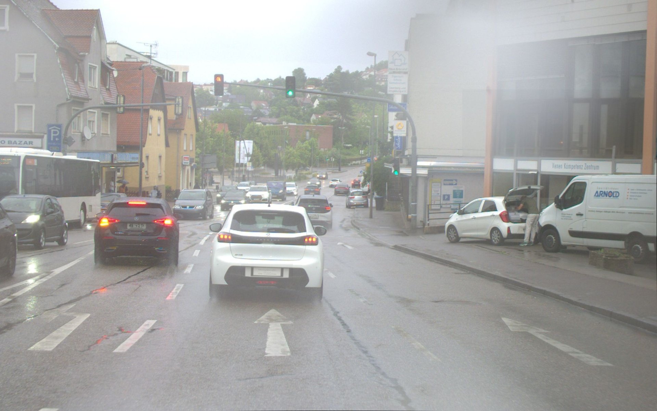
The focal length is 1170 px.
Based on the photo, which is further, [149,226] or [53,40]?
[53,40]

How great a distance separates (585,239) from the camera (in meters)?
32.2

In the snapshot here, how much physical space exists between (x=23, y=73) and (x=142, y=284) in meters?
50.2

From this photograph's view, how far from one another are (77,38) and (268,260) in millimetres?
56910

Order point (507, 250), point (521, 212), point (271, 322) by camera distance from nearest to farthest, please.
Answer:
1. point (271, 322)
2. point (507, 250)
3. point (521, 212)

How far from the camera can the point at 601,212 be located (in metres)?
31.8

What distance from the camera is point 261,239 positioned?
1640 centimetres

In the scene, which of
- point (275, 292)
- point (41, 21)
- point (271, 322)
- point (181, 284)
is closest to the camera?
point (271, 322)

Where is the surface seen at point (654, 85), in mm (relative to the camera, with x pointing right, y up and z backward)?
(10831, 3786, -38728)

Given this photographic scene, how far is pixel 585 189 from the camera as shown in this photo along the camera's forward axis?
32155 millimetres

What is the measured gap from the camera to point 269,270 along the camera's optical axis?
16.3 meters

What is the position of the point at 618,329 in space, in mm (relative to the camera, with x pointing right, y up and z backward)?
(3730, -1631, -14985)

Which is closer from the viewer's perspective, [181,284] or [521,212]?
[181,284]

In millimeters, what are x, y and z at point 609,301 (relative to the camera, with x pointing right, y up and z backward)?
(4452, -1561, -18420)

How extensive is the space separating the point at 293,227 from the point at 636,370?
638 centimetres

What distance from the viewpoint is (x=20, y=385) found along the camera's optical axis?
9.12m

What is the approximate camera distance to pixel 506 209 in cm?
3592

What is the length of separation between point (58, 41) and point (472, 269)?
147 ft

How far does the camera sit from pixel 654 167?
34.1 m

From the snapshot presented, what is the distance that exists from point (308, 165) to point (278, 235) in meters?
1.06

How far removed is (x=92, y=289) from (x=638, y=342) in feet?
28.6

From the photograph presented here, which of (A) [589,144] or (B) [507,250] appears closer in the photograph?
(B) [507,250]

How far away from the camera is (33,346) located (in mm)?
11496
